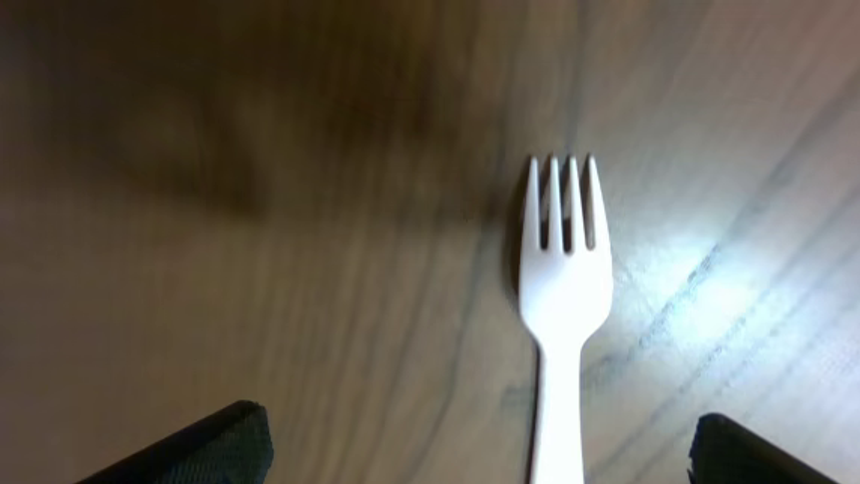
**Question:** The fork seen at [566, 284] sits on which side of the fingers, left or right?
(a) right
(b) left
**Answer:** (a)

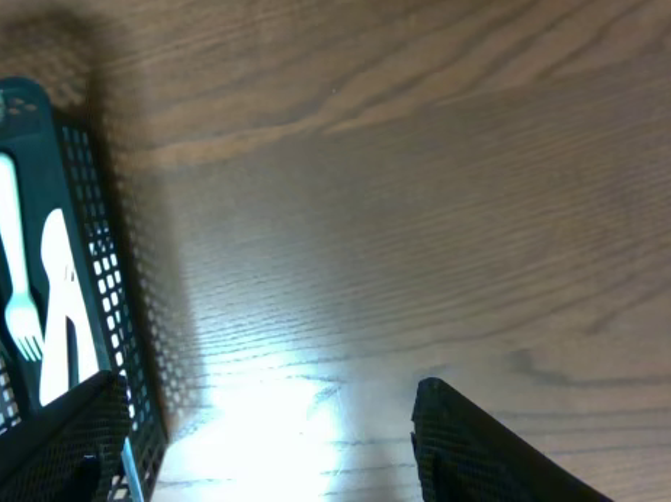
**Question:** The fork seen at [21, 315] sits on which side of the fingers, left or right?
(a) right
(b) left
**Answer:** (b)

